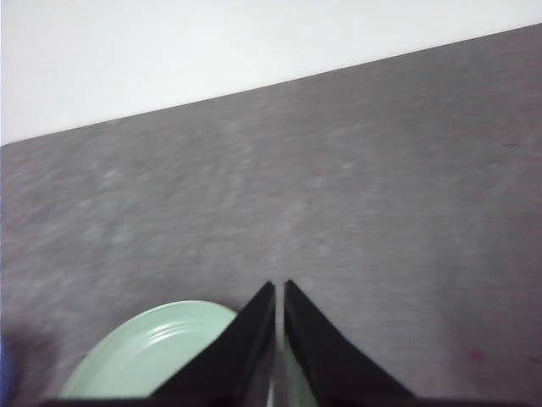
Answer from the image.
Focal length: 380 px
Is the green plate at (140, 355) to the gripper's left or to its right? -> Left
Would the gripper still be short of the green plate after advancing 8cm in the direction it points? -> Yes
I'm the arm. In my wrist camera, how far is the green plate above or below where I'm pointing? -> 20.0cm down
